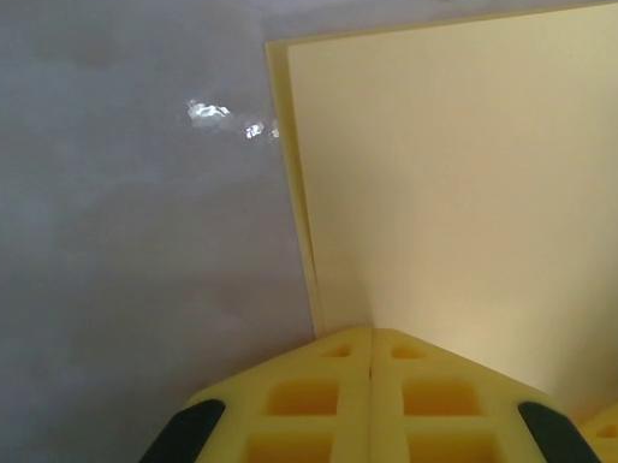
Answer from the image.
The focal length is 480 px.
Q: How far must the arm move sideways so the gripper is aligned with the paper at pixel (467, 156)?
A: 1.9 cm to the right
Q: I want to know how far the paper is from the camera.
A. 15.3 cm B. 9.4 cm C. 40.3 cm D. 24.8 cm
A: B
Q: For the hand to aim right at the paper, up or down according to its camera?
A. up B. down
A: A
